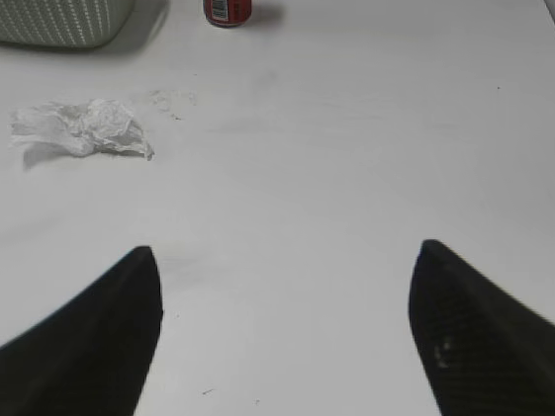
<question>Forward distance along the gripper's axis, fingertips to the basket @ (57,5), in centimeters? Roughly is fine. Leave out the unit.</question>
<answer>38</answer>
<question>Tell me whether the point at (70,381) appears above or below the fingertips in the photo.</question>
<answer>below</answer>
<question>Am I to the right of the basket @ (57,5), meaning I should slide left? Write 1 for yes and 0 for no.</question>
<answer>1</answer>
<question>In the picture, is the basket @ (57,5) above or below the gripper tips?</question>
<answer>above</answer>
